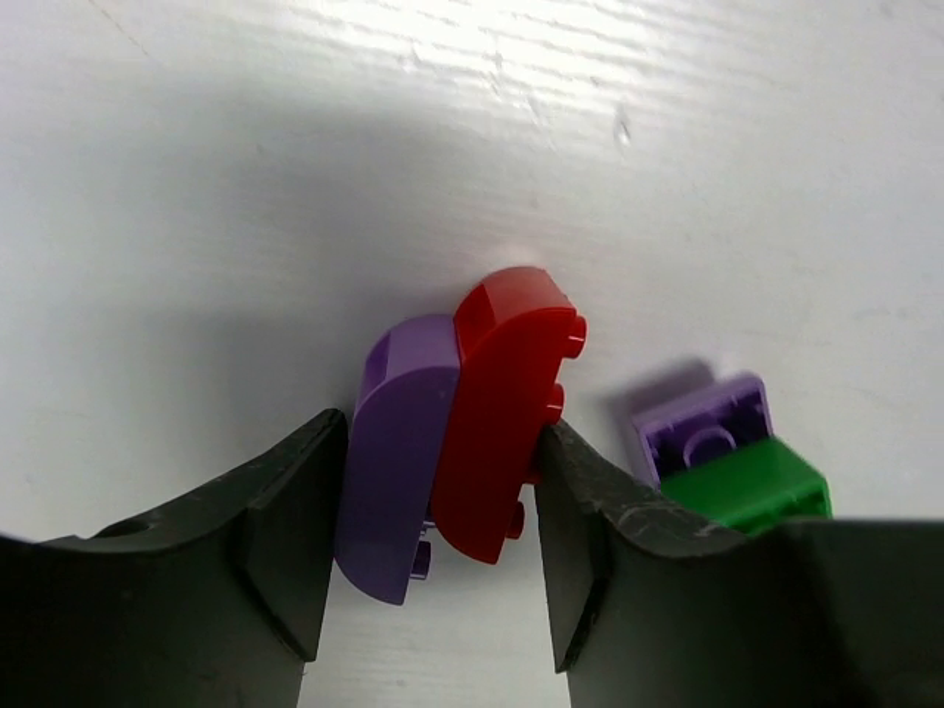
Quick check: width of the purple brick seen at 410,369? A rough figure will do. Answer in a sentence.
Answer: The estimated width of the purple brick seen at 410,369 is 2 centimetres.
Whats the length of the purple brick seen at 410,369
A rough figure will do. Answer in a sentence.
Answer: Physically, the purple brick seen at 410,369 is about 7 centimetres in length.
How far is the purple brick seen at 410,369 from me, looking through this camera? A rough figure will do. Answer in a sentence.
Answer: The purple brick seen at 410,369 lies at roughly 12 centimetres from the camera.
